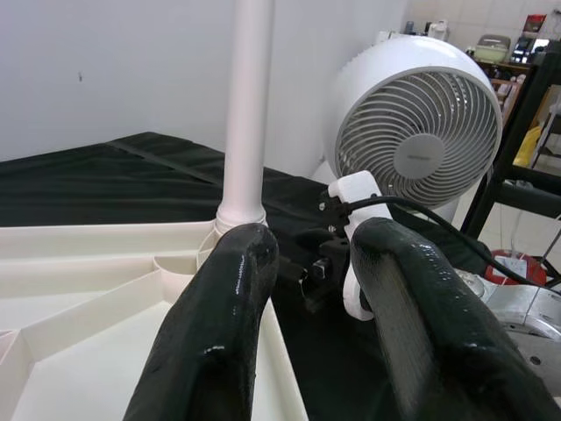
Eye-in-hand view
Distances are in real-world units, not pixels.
The straight-line distance between pixel 74,191 and pixel 334,403 is 15.8 inches.
Pixel 95,297 has a depth from the camera of 11.0 inches.
Measured point to point, pixel 536,327 and pixel 248,182 are 9.8 inches apart.
The Euclidean distance from pixel 279,344 to pixel 95,297 measures 5.8 inches.
The depth at pixel 74,191 is 17.9 inches.
The range from the camera to pixel 70,258 is 13.1 inches.
Pixel 334,403 has a depth from the camera of 9.7 inches.
